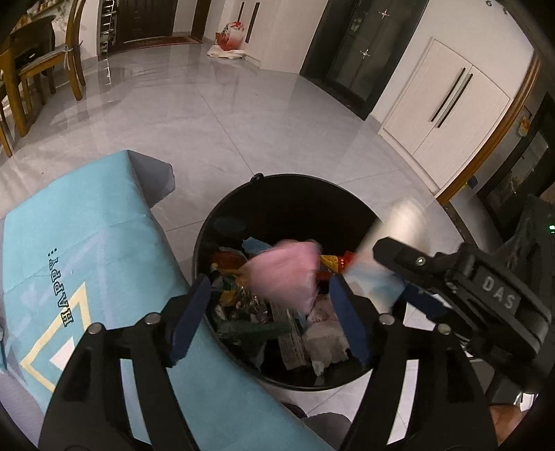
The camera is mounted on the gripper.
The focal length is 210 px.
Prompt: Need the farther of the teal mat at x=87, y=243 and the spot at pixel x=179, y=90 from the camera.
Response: the spot at pixel x=179, y=90

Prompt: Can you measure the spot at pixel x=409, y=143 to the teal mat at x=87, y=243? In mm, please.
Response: 1664 mm

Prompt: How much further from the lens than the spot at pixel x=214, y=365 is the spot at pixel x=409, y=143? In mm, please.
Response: 1051 mm

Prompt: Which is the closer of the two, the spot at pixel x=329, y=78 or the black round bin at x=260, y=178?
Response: the black round bin at x=260, y=178

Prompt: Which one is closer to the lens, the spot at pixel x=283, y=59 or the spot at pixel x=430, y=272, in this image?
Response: the spot at pixel x=430, y=272

